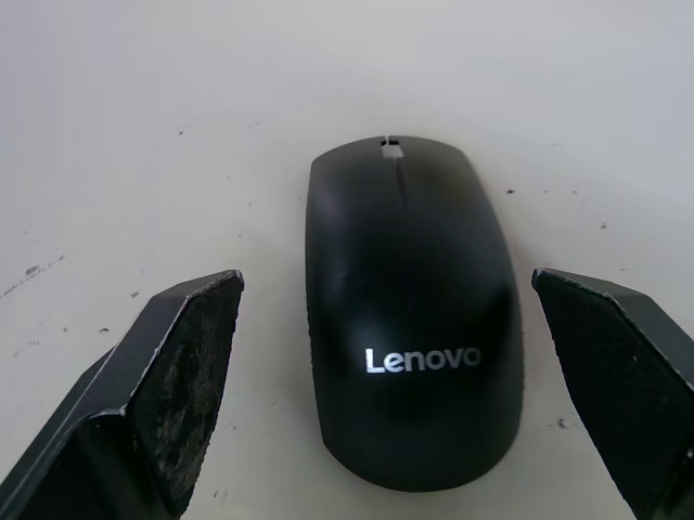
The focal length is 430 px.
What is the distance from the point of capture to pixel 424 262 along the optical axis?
0.104 meters

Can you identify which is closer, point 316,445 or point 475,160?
point 316,445

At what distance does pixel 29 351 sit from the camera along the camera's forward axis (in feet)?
0.398

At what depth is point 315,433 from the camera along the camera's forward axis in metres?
0.105

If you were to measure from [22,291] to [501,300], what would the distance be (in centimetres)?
14.4

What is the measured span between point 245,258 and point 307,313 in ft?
0.111

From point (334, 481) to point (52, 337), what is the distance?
92 mm

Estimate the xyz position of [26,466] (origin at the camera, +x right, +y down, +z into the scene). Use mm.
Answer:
(-39, 26, 50)

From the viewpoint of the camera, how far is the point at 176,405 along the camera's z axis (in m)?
0.064

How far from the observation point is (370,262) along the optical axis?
106 millimetres

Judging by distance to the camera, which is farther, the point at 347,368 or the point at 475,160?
the point at 475,160

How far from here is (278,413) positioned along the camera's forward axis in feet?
0.346

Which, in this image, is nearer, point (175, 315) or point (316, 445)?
point (175, 315)

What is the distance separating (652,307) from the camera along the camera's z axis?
0.231ft

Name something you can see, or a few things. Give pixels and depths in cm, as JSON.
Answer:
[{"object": "glossy black shell marked Lenovo", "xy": [409, 314], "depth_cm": 9.6}]

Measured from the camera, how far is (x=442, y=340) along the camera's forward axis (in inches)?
3.71

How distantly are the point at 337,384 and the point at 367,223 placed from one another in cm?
4.2

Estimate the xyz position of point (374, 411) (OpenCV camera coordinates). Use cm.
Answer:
(0.6, 3.5, 9.5)
